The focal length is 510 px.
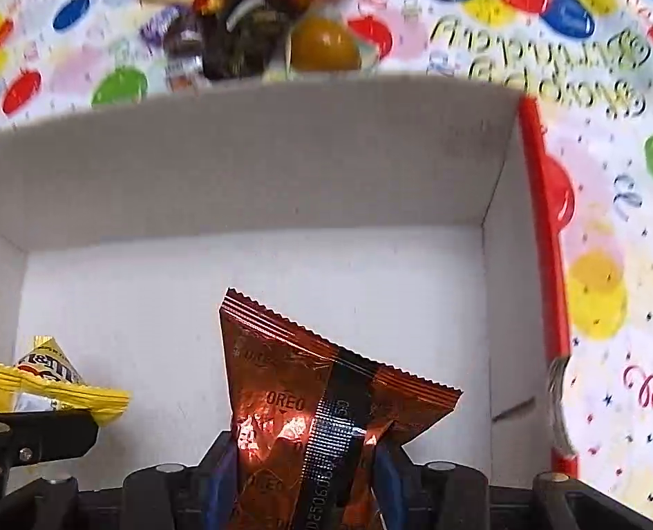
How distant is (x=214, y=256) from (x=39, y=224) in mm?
104

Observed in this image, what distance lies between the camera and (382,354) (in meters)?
0.246

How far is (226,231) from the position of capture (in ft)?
0.897

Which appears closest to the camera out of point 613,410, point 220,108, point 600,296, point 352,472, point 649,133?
point 352,472

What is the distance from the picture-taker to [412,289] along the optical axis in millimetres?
256

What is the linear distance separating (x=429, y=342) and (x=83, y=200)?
0.186 metres

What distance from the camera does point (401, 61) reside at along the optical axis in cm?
30.8

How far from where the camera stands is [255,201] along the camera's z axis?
0.247 metres

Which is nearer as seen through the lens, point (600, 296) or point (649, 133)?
point (600, 296)

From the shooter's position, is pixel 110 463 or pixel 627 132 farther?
pixel 627 132

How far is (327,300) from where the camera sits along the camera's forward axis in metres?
0.258

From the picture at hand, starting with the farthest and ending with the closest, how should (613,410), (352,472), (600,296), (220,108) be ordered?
1. (600,296)
2. (613,410)
3. (220,108)
4. (352,472)

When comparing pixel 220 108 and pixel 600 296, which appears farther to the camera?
pixel 600 296

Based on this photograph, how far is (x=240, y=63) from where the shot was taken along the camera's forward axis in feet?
0.984

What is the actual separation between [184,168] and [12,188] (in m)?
0.093

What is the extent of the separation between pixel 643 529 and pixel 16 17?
1.830ft

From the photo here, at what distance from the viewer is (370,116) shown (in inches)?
7.47

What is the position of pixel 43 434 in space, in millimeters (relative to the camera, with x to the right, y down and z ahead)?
(-96, 56, 149)

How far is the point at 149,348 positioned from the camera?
0.852 ft

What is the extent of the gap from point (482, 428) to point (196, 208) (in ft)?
0.577

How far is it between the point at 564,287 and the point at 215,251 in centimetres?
18.6

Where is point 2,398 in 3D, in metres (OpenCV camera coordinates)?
(-0.120, 0.047, 0.159)

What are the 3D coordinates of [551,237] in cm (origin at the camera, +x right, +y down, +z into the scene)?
(6.8, -1.0, 14.8)
